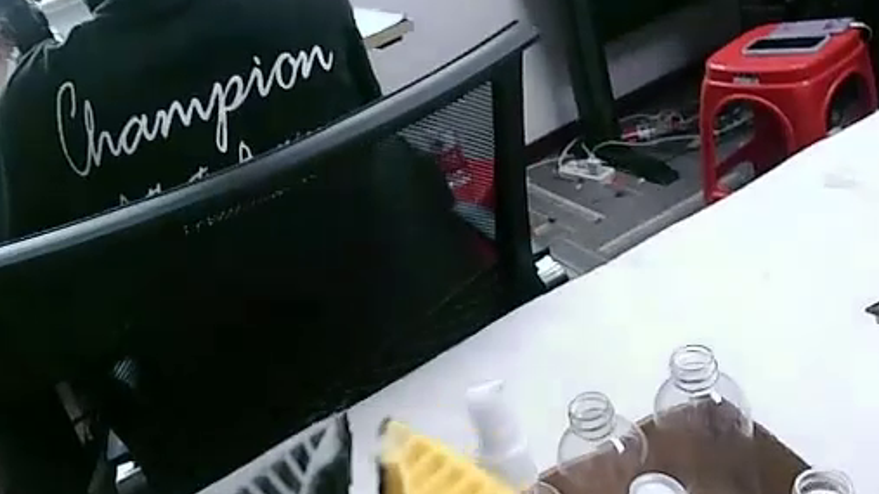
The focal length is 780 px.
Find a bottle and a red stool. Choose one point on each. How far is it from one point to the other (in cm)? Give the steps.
Bottle: at (704, 420), depth ≈ 34.4 cm
Red stool: at (774, 73), depth ≈ 157.5 cm
Gap across the image ≈ 75.5 cm
Depth gap = 157.5 − 34.4 = 123.1 cm
Straight-line distance = √(gap across the image² + depth gap²) = √(75.5² + 123.1²) = 144.4 cm
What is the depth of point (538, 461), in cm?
47.0
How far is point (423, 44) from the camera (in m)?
2.181
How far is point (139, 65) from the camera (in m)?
0.738
